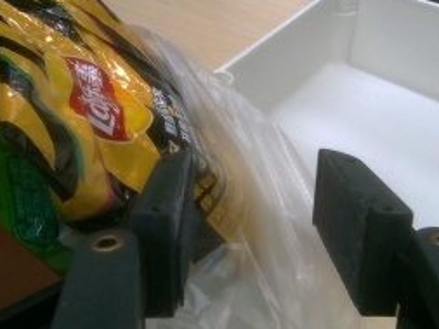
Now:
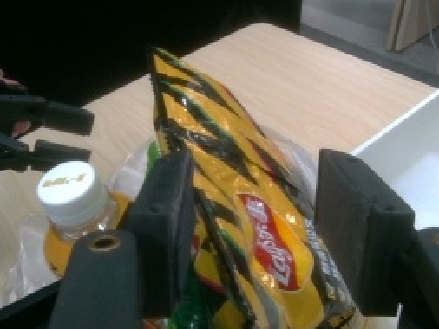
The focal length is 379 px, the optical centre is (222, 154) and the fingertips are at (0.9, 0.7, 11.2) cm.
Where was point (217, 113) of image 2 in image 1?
out of view
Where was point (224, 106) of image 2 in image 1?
out of view
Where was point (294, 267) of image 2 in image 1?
[122, 119]
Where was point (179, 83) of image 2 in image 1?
out of view
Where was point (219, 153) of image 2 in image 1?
[38, 13]
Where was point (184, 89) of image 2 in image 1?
out of view
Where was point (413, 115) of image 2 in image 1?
[300, 18]
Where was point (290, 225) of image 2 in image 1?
[133, 93]
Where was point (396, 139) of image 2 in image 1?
[284, 46]
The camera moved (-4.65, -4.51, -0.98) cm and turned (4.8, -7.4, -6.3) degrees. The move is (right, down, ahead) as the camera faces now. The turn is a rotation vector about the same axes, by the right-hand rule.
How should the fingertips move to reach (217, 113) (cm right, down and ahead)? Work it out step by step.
Match in image 1: out of view, so can't triangulate
Estimated depth: about 18.6 cm
Right of the camera = (x - centre x) * depth / focal length = (217 - 222) * 18.6 / 379 = -0.2 cm
Down from the camera = (y - centre y) * depth / focal length = (113 - 154) * 18.6 / 379 = -2.0 cm
From the fingertips = (right, down, depth) - fingertips = (-0.2, -2.0, 18.6) - (0.9, 0.7, 11.2) = (-1.1, -2.7, 7.4) cm
Would closing now pinch that exact spot? no
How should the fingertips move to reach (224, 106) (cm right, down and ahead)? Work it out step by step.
Match in image 1: out of view, so can't triangulate
Estimated depth: about 19.6 cm
Right of the camera = (x - centre x) * depth / focal length = (224 - 222) * 19.6 / 379 = 0.1 cm
Down from the camera = (y - centre y) * depth / focal length = (106 - 154) * 19.6 / 379 = -2.5 cm
From the fingertips = (right, down, depth) - fingertips = (0.1, -2.5, 19.6) - (0.9, 0.7, 11.2) = (-0.8, -3.2, 8.4) cm
Would closing now pinch that exact spot? no
